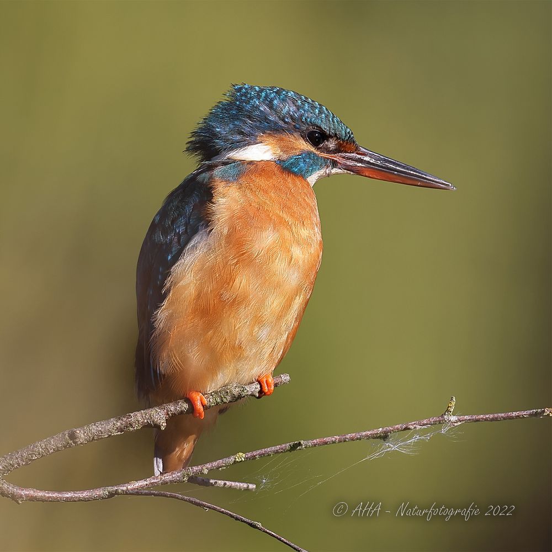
Prompt: To pick up the kingfisher, how wide is it across? A rough figure will do.
Response: 56 mm

